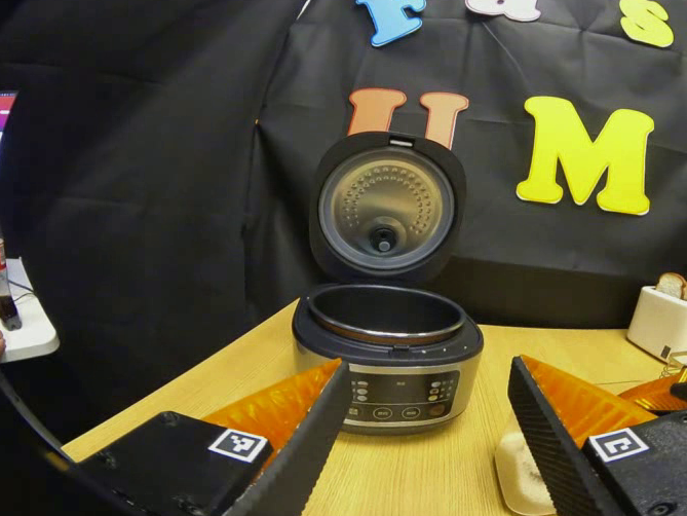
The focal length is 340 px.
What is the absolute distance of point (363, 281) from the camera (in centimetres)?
48.2

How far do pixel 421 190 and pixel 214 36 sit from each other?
0.811m

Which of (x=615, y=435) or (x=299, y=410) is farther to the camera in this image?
(x=299, y=410)

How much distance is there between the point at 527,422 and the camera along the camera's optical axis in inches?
3.94

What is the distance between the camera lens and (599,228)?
553mm

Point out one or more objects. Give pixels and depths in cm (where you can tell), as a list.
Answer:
- toaster (671, 321): 38.5 cm
- rice cooker (386, 357): 28.7 cm
- pale container (519, 476)

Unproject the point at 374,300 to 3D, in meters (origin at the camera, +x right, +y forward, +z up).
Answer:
(0.043, 0.474, -0.071)

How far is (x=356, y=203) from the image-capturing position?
452 mm

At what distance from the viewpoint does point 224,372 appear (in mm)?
436

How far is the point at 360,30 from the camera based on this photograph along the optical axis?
0.770 m

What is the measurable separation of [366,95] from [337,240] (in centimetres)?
54.2

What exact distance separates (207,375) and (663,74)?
1.190 meters

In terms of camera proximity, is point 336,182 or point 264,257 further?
point 264,257

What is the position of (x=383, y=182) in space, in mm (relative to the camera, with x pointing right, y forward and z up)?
(52, 431, 116)

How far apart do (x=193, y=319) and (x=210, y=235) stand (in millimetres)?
263

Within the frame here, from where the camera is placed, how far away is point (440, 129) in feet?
2.291

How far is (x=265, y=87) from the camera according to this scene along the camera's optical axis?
33.00 inches

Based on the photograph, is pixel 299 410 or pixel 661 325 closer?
pixel 299 410
